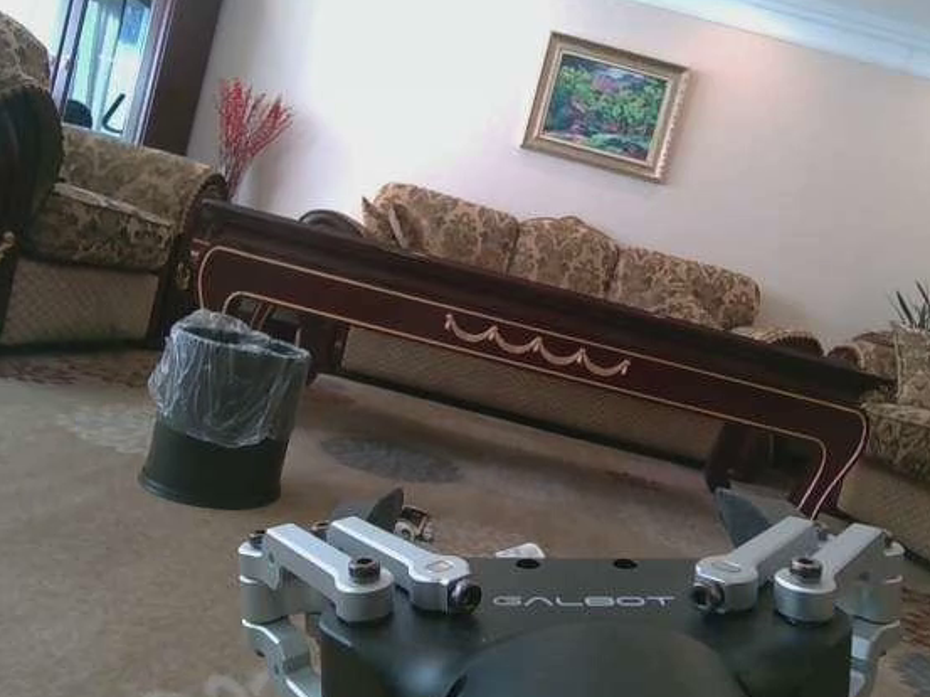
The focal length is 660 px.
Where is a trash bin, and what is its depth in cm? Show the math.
Location: (224, 386)
Edges: (152, 397), (291, 429)
Size in the image = sqrt((291 - 152)^2 + (429 - 397)^2) = 143 px
Real size: about 21.8 cm
Depth = focal length * real size / size in the image = 660 * 21.8 / 143 = 100.6 cm
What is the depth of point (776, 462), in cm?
285.2
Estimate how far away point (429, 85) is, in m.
3.58
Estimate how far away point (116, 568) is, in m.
0.78
